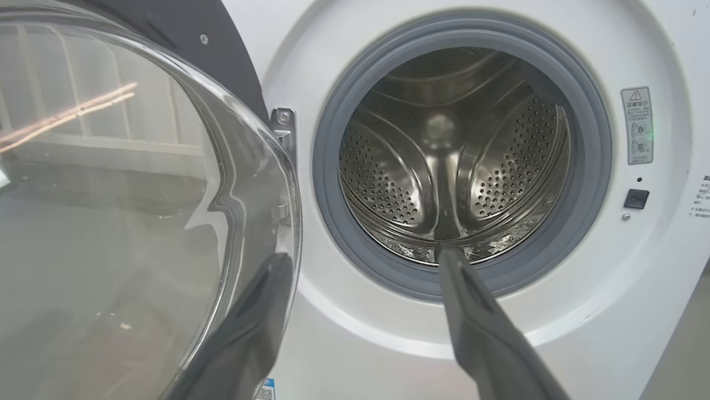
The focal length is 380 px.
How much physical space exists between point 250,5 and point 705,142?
0.464 m

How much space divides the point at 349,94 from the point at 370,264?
0.693 ft

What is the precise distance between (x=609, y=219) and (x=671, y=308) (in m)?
0.133

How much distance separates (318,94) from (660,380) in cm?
85.1

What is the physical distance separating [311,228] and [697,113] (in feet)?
1.374

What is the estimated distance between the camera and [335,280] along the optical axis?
1.628ft

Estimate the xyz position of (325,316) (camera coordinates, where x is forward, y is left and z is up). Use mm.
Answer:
(498, 37, -152)

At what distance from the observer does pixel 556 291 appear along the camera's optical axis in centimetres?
45.8

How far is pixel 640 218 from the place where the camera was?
16.11 inches

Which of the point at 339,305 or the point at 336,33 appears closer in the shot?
the point at 336,33

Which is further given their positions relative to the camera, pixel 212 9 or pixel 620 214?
pixel 620 214

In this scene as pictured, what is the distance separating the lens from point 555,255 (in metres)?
0.439

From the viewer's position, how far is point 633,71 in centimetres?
35.6

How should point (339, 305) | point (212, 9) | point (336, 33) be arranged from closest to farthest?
point (212, 9) → point (336, 33) → point (339, 305)

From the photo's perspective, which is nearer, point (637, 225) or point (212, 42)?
point (212, 42)

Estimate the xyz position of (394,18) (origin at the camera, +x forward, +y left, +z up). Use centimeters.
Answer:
(36.9, -3.9, 17.7)

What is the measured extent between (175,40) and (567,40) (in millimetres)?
342

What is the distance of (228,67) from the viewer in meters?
0.306

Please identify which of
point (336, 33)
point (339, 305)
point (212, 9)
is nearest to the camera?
point (212, 9)

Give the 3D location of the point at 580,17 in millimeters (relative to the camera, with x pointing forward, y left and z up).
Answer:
(345, -212, 171)

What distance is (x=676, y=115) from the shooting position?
35.9cm

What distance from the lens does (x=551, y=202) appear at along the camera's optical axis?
1.521 feet

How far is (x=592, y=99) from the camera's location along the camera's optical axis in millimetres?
371
